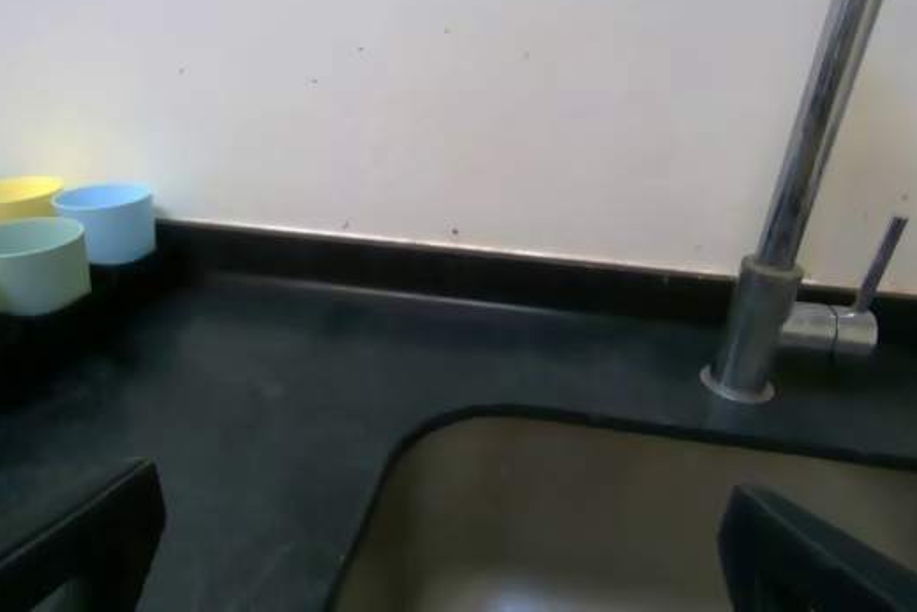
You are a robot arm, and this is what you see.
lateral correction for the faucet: right: 20.5 centimetres
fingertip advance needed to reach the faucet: 25.1 centimetres
